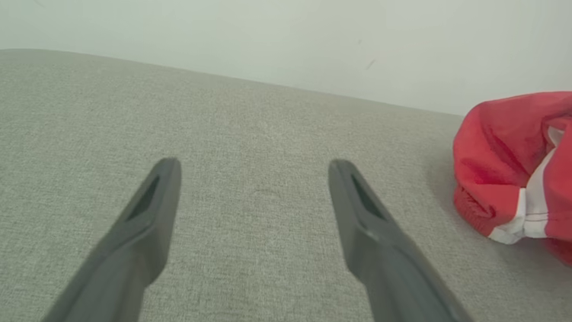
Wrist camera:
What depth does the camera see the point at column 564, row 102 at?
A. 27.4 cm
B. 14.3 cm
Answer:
A
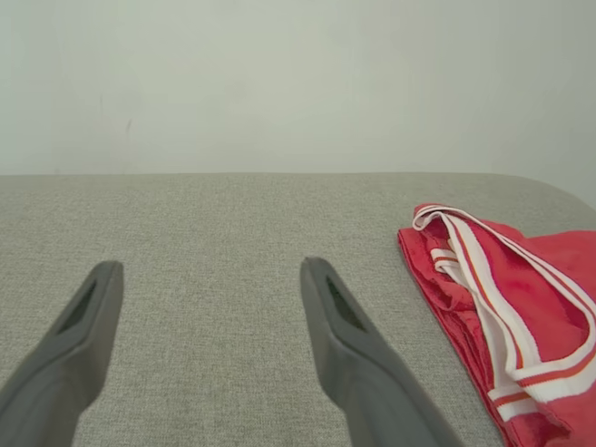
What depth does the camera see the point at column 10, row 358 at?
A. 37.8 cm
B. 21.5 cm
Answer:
B
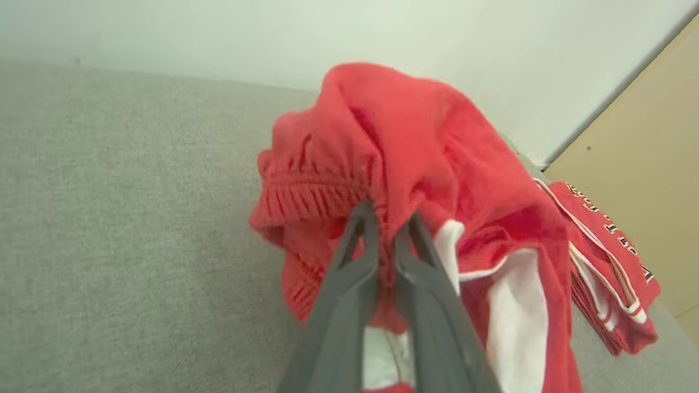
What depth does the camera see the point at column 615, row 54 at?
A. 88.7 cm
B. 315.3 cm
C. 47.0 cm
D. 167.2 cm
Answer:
A
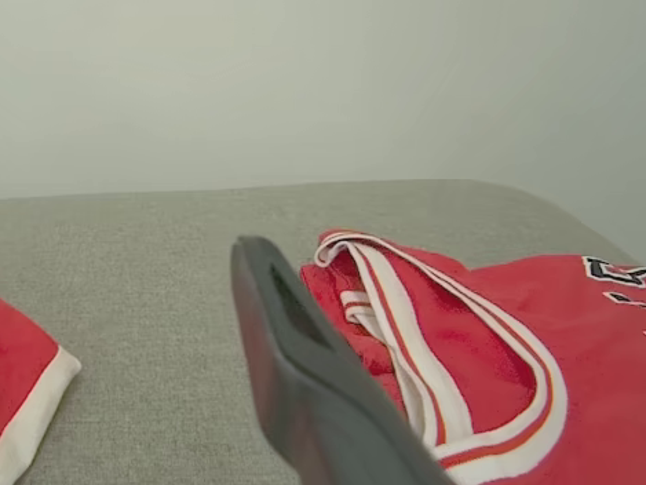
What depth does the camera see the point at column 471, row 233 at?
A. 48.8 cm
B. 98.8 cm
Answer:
A
